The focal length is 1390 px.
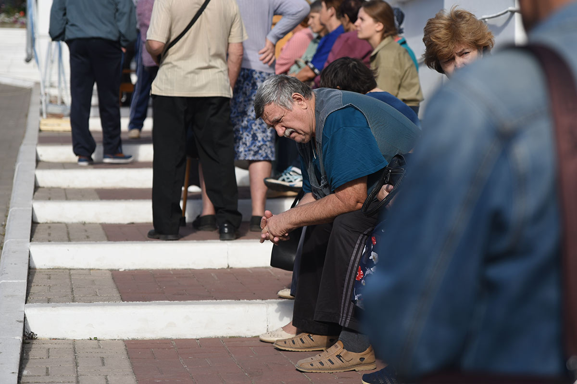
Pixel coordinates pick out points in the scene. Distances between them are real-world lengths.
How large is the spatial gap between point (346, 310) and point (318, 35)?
7003mm

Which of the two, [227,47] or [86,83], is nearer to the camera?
[227,47]

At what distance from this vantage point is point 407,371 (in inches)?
88.9

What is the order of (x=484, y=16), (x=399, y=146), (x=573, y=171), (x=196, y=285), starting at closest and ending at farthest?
(x=573, y=171) < (x=399, y=146) < (x=196, y=285) < (x=484, y=16)

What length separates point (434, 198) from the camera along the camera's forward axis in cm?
211

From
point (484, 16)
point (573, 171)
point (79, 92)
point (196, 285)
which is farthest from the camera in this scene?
point (79, 92)

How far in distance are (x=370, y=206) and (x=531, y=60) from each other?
14.4 feet

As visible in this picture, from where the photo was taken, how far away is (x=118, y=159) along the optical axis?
14.8m

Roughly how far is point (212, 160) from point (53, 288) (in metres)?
2.36

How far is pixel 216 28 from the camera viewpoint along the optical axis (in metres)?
10.3

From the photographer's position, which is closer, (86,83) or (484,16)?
(484,16)

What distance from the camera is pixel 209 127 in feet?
34.4

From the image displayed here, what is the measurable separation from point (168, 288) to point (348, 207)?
281cm

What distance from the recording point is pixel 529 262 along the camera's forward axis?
2100 millimetres

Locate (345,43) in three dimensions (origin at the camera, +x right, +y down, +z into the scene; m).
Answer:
(0.46, -1.18, 11.01)

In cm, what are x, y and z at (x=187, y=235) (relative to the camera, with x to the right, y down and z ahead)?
(-80, 34, 1098)

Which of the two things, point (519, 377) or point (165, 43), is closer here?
point (519, 377)

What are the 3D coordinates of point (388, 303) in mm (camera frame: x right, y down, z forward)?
(163, 181, 2254)

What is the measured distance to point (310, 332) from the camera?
7426 mm

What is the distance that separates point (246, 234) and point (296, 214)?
4478 millimetres

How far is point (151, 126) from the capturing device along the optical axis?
19.0 m

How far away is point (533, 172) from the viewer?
6.65ft

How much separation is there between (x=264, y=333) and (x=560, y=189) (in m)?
6.13
